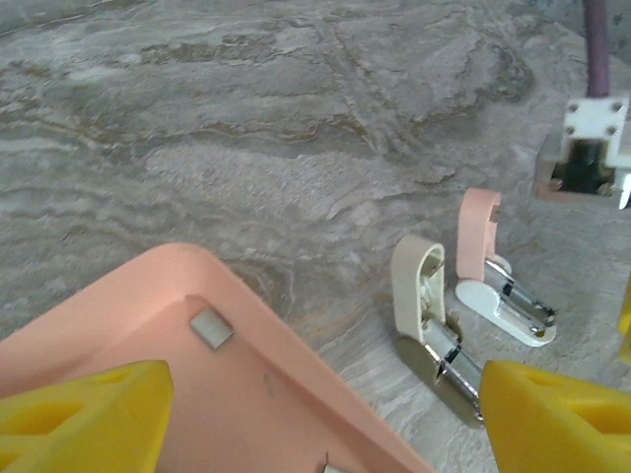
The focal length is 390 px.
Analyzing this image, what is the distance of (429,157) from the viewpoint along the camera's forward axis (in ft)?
1.017

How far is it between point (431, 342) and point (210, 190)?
6.42 inches

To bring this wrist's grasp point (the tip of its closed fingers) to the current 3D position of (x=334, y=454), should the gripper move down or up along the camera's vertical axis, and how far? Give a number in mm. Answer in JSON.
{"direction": "down", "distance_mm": 67}

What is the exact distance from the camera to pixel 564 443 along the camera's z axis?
0.203ft

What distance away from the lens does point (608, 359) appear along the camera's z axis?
9.45 inches

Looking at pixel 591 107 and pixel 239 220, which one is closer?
pixel 591 107

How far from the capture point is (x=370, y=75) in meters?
0.356

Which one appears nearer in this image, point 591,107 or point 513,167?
point 591,107

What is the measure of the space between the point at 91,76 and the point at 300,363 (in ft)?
0.876

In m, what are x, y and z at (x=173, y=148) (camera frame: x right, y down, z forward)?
(-0.101, -0.061, 0.265)

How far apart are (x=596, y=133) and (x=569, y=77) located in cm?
34.6

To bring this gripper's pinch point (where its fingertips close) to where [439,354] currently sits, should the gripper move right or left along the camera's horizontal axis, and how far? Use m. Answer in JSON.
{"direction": "right", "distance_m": 0.060}

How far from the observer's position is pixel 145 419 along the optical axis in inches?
3.20

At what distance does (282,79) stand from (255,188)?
123 millimetres

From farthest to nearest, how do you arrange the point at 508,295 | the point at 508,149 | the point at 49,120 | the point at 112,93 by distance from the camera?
the point at 508,149, the point at 112,93, the point at 49,120, the point at 508,295

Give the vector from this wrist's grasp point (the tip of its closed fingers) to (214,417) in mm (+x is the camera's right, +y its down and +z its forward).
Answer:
(-51, 49, 87)

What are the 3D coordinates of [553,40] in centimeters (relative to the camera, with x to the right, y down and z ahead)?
(28.5, -24.0, 46.8)

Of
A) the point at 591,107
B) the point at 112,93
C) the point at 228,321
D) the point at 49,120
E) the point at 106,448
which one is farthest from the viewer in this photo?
the point at 112,93

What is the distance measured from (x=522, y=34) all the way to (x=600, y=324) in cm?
37.0

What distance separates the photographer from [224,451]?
173 millimetres

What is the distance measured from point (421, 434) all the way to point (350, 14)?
40.1cm

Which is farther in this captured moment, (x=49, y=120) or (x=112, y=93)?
(x=112, y=93)

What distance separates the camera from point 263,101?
0.308m

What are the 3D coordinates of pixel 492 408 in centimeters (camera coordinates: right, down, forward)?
(3.9, 3.9, 8.7)

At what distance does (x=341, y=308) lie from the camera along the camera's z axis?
22.5 cm

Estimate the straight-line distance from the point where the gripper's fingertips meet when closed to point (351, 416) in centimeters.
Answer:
8.4

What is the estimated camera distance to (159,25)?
0.337 meters
